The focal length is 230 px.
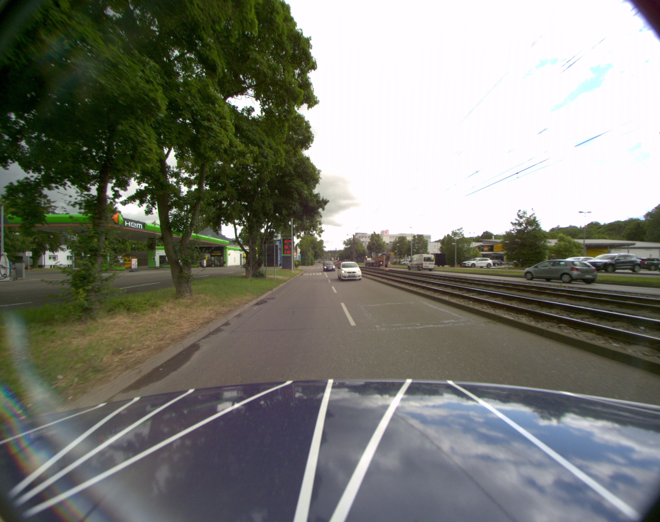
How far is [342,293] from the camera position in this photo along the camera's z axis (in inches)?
506

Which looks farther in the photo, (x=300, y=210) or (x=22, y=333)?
(x=300, y=210)

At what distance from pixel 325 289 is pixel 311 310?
18.1 ft

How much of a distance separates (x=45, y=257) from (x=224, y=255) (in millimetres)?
43512

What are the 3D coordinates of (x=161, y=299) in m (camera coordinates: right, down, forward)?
(-5.73, 1.21, 7.83)

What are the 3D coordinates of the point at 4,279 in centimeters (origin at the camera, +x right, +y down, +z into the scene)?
(-2082, 101, 1478)

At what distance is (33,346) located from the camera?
375 centimetres

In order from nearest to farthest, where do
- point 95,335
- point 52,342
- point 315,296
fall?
point 52,342
point 95,335
point 315,296

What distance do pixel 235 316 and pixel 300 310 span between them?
213cm

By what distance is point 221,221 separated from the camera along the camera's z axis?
17.1 meters

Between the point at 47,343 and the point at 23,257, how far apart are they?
75886 mm

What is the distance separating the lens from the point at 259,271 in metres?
17.7

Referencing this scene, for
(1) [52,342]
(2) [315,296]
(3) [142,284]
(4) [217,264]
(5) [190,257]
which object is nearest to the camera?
(1) [52,342]

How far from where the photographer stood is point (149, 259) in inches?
1293

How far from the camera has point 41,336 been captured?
4211mm

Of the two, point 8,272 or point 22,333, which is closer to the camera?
point 22,333

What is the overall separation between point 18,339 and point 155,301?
3503 mm

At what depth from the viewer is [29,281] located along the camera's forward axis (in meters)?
16.0

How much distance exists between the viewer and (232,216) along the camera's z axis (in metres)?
15.1

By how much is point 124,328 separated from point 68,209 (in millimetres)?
2673

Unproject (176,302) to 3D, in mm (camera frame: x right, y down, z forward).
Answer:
(-4961, 1257, 7442)

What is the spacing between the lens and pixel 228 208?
15.9 meters

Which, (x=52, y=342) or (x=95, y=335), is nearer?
(x=52, y=342)
